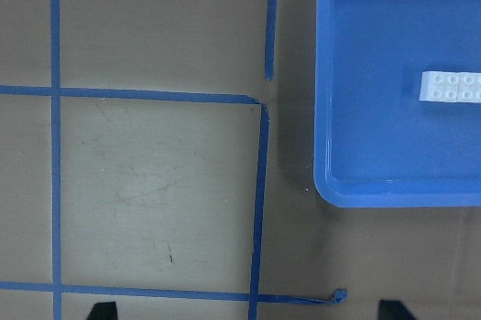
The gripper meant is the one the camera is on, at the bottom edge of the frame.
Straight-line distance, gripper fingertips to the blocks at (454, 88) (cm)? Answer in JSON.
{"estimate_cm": 40.0}
